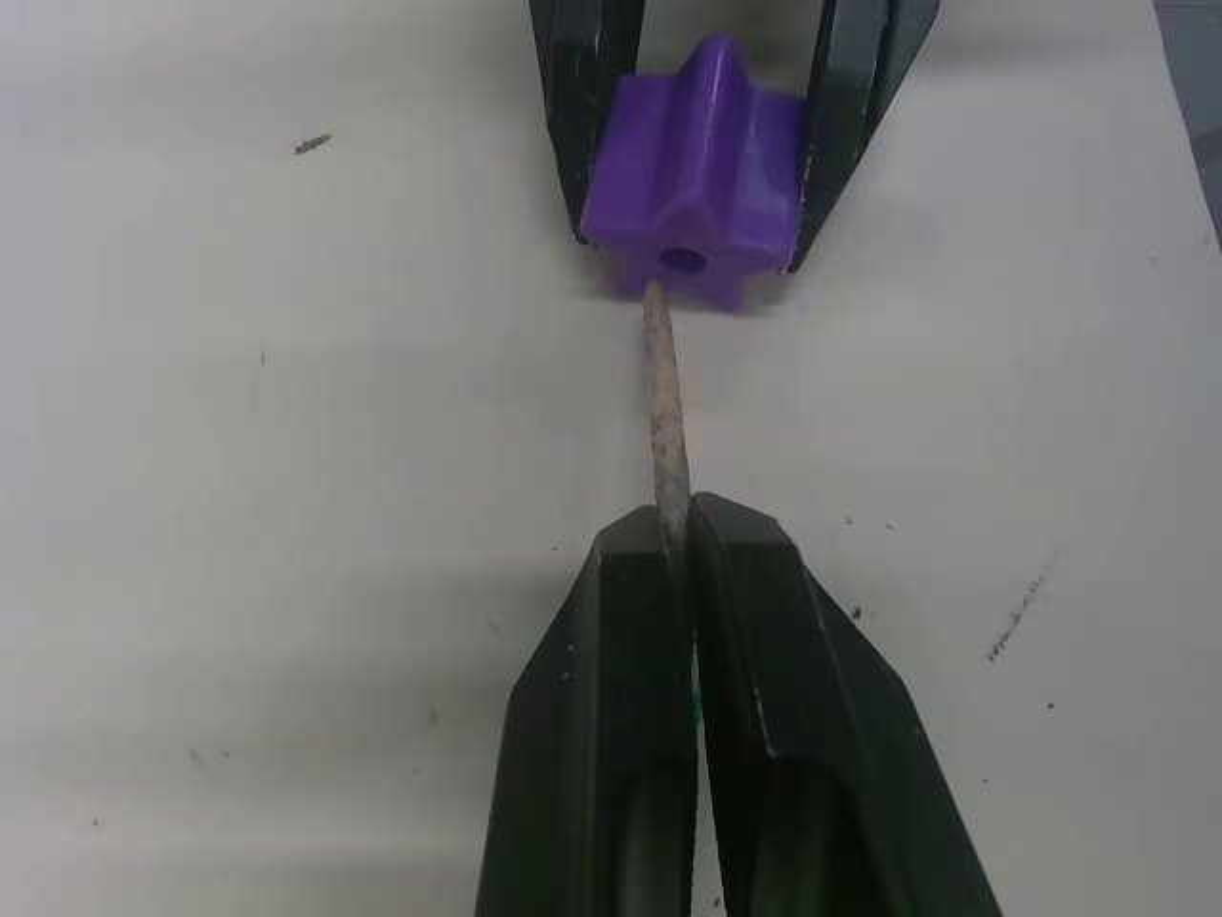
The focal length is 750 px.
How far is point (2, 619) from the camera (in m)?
0.117
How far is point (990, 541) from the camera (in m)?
0.111
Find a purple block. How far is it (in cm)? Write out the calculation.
Location: (694, 182)
Opposite edges: (599, 154), (797, 182)
Apparent size = sqrt((797 - 599)^2 + (182 - 154)^2) = 200 px
Actual size: about 3.0 cm
Depth = focal length * actual size / apparent size = 750 * 3.0 / 200 = 11.2 cm
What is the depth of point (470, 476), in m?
0.118
